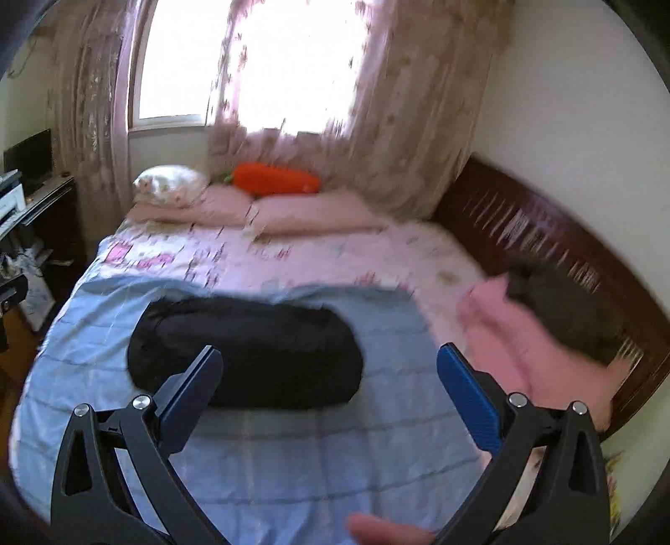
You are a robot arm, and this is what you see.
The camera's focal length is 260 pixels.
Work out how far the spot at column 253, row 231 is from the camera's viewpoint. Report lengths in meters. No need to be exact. About 1.10 meters.
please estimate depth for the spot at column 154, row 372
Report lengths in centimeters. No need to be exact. About 45 centimeters.
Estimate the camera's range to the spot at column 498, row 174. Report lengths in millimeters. About 1212 millimeters.
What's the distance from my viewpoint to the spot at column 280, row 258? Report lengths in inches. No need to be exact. About 41 inches.
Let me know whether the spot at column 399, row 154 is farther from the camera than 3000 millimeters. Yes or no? No.
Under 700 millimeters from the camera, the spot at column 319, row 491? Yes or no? Yes.
